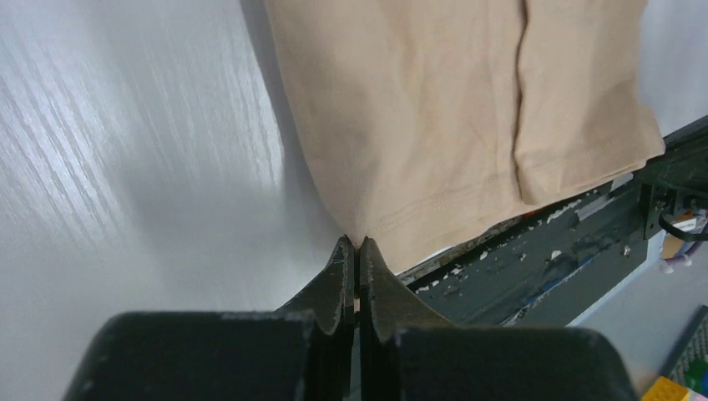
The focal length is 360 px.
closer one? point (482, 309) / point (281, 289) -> point (281, 289)
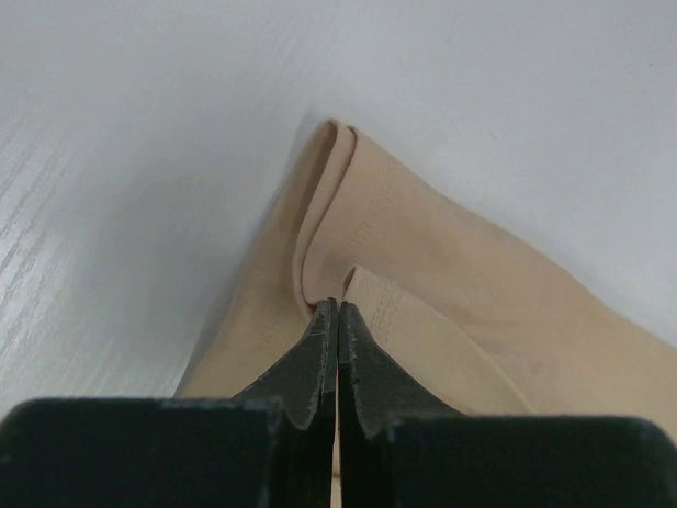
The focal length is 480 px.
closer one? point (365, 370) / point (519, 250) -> point (365, 370)
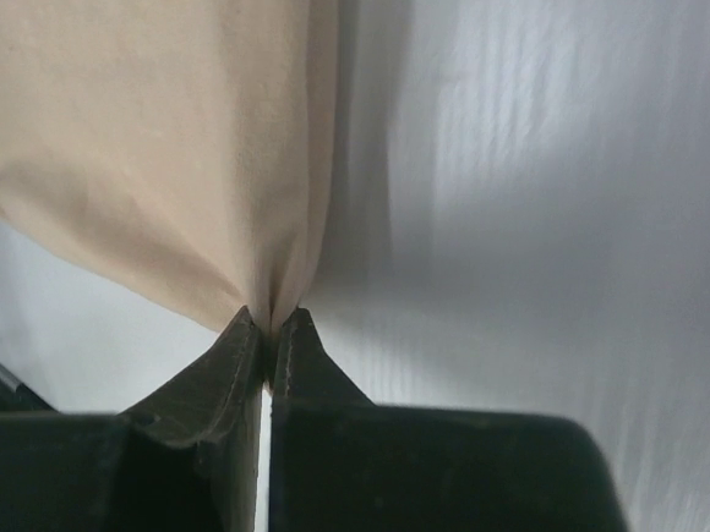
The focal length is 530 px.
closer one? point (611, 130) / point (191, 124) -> point (611, 130)
